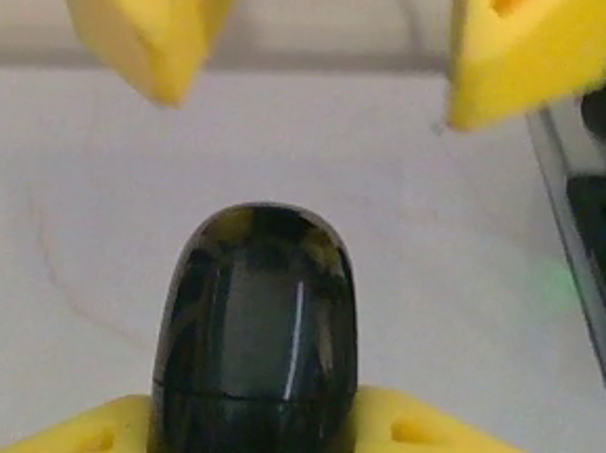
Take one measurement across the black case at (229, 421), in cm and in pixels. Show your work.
Real span ~ 1.8 cm
Edge pixels: (152, 418), (352, 427)
Span in pixels = sqrt((352 - 152)**2 + (427 - 418)**2) = 200 px
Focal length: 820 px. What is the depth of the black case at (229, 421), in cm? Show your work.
Depth = focal length * real span / span in pixels = 820 * 1.8 / 200 = 7.4 cm
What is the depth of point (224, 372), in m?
0.073
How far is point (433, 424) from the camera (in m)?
0.079
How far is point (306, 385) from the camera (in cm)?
7.2
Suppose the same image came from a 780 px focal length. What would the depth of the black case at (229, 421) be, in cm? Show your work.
Depth = focal length * real span / span in pixels = 780 * 1.8 / 200 = 7.0 cm
